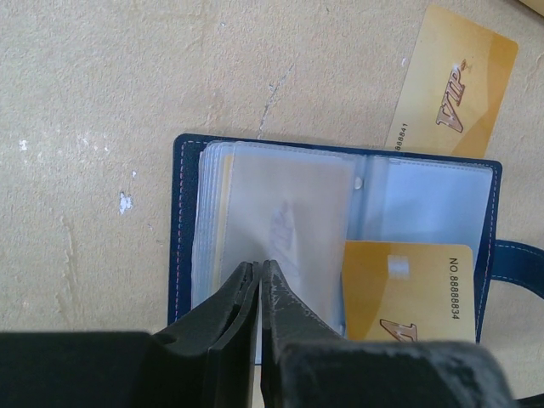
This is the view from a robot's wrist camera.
The distance from the credit card at pixel (406, 289) to the open card holder at pixel (186, 221) is 3.9 in.
The credit card at pixel (406, 289) appears at a camera distance of 6.2 in.
From the lens, the open card holder at pixel (186, 221) is about 6.1 in away.
Between the surface at (478, 178) and the surface at (2, 253), the one lying at greater depth is the surface at (478, 178).
The distance between the lens and the surface at (302, 158) is 6.1 in.
